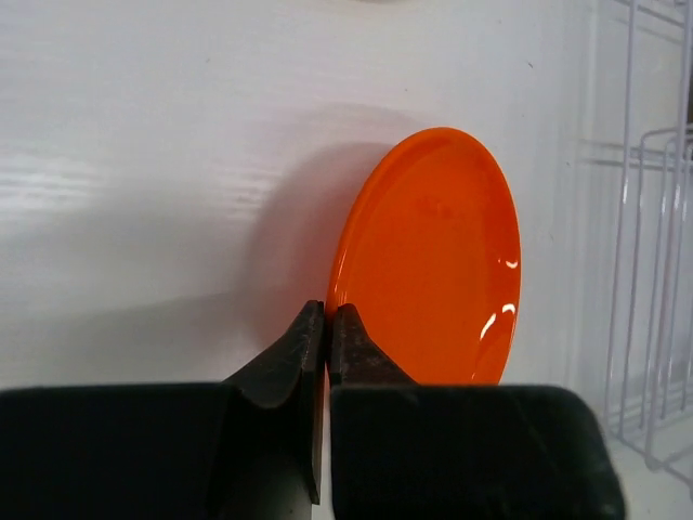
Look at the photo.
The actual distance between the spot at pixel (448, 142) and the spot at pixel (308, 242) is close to 73 millimetres.
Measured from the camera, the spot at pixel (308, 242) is 188 millimetres away.
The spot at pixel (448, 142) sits 173 millimetres from the camera.
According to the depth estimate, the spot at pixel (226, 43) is 164 millimetres from the camera.
